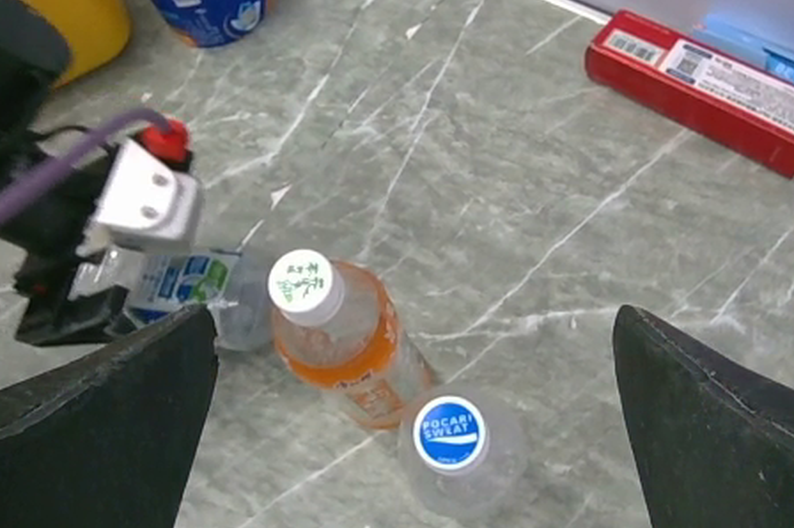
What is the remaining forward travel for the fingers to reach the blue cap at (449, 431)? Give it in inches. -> 1.5 in from the fingertips.
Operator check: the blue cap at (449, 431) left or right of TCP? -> I'm going with right.
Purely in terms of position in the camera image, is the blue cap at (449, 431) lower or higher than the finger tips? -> In the camera image, the blue cap at (449, 431) appears lower than the finger tips.
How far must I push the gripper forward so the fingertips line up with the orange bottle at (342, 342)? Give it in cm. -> That'd be 8.8 cm.
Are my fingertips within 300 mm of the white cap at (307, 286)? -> yes
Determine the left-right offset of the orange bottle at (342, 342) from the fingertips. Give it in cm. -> Probably 3.9 cm left.
